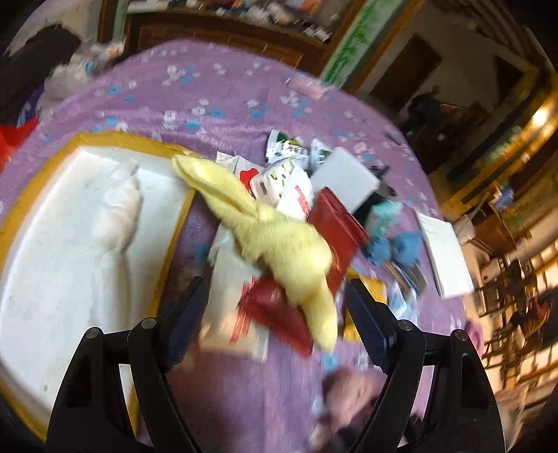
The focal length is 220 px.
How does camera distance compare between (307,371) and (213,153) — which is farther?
(213,153)

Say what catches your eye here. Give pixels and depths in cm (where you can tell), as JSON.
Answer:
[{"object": "yellow-rimmed white tray", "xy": [174, 230]}, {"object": "white cloth", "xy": [119, 206]}, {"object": "yellow cloth", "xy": [276, 237], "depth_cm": 14.8}]

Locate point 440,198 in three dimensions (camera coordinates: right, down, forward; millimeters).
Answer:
(1622, -295, 1656)

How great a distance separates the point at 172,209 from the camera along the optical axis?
0.555 feet

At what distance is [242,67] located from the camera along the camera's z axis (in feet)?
1.239

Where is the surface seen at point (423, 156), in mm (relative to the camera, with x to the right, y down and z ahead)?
(1911, -924, 2213)

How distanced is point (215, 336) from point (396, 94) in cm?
477.2

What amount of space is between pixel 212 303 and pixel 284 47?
1.186 meters

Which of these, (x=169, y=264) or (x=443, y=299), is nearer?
(x=169, y=264)

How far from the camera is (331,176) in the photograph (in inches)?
9.25

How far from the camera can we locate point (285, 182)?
0.582 feet

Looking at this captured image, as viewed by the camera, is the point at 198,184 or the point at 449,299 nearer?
the point at 198,184

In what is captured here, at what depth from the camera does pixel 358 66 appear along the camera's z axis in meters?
0.951

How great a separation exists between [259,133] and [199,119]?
3.16 inches

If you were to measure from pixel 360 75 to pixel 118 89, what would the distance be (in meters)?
1.240

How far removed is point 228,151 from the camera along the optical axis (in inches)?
8.87

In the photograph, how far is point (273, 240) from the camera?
147 millimetres

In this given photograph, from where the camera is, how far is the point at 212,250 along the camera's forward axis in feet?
0.493
